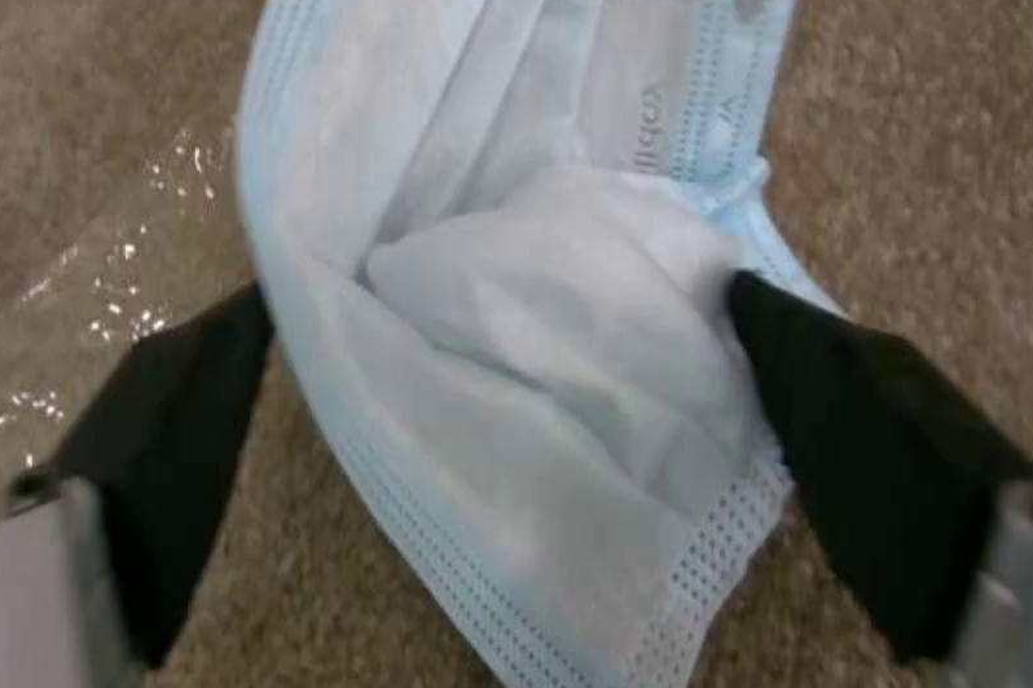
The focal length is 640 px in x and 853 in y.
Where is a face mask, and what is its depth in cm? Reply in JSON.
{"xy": [483, 70], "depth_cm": 14.5}
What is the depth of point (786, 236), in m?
0.14
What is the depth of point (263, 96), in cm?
13.9
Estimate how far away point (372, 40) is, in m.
0.14
